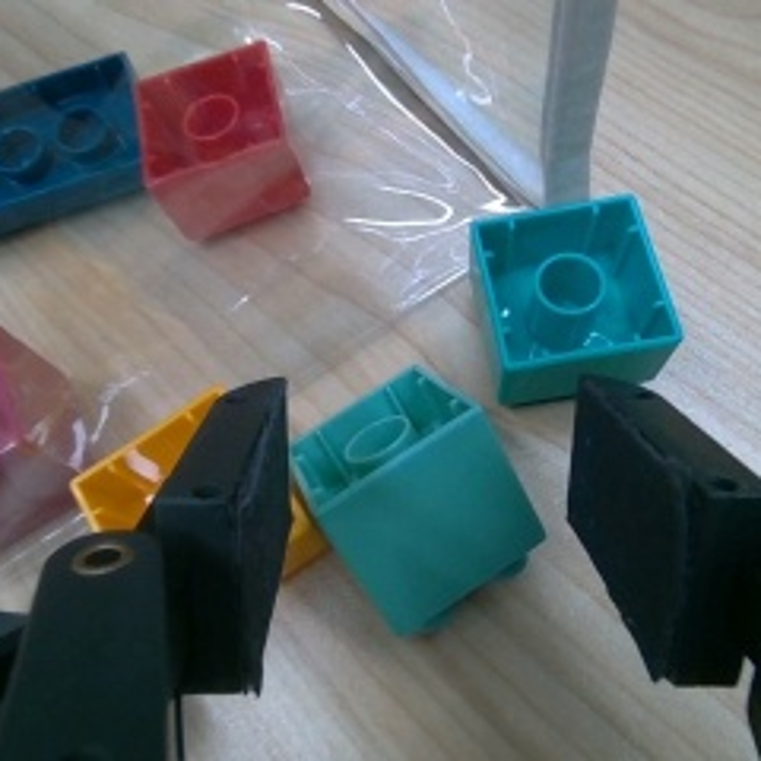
<question>To slide the teal block @ (404, 474) toward the red block @ (217, 156), which way do I push it, left or right, from the camera's view?</question>
<answer>left</answer>
<question>Bucketing x into two bins where bin 0 is the right half, which does the red block @ (217, 156) fall in, column 0 or column 1?</question>
<answer>column 1</answer>
<question>Which of the two gets the smaller horizontal pixel coordinate, the teal block @ (404, 474) or the dark blue block @ (17, 156)?</question>
<answer>the dark blue block</answer>
<question>Would the teal block @ (404, 474) need a longer hook than the dark blue block @ (17, 156) to pull it in to the camera?</question>
<answer>no</answer>
<question>Rotate this image 180 degrees: would the teal block @ (404, 474) then appear higher than the dark blue block @ (17, 156)?</question>
<answer>yes</answer>
<question>Suppose a radar at the camera lens pinged once. Would the echo off the teal block @ (404, 474) arrive after the echo off the dark blue block @ (17, 156)?</question>
<answer>no</answer>
